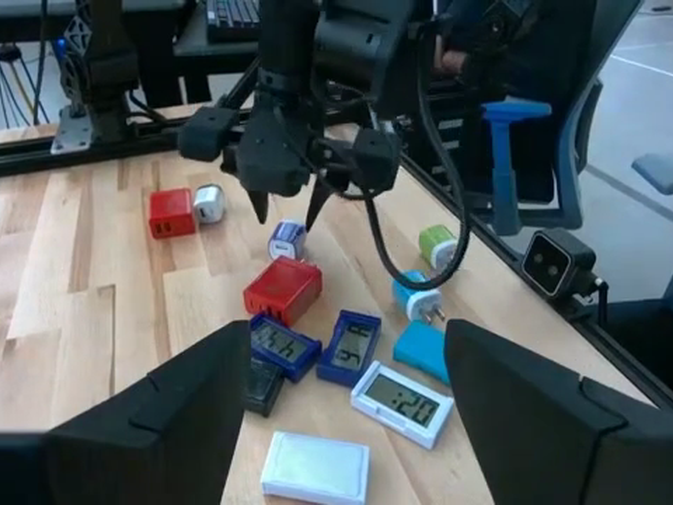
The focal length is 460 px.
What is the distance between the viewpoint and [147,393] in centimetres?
6.7

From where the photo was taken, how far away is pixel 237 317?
0.39 m

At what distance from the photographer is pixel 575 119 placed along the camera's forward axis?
3.660 ft

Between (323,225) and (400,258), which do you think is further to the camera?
(323,225)

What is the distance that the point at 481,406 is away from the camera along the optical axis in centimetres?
9.0

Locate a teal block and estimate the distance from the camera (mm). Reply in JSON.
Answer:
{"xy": [422, 349], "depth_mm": 344}

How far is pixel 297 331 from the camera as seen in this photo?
0.38 m

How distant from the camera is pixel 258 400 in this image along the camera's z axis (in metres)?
0.31

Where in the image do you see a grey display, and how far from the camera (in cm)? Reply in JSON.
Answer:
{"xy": [403, 401], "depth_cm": 31.1}

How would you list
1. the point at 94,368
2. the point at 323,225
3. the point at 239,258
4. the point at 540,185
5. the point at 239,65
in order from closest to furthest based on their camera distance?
the point at 94,368 < the point at 239,258 < the point at 323,225 < the point at 239,65 < the point at 540,185

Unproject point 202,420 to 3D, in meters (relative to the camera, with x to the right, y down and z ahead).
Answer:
(-0.021, 0.026, 0.070)

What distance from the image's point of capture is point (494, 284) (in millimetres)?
426

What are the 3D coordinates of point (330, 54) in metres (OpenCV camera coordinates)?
(-0.005, -0.129, 0.297)

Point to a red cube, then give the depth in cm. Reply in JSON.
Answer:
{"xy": [283, 286], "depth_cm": 37.9}

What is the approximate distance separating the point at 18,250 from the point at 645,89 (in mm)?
3817

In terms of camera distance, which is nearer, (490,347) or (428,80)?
(490,347)

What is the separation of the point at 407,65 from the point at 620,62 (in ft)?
13.83

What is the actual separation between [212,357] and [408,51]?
0.27 metres

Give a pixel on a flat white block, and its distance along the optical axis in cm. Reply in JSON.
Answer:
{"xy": [317, 465], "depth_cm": 27.1}

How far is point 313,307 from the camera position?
397 mm
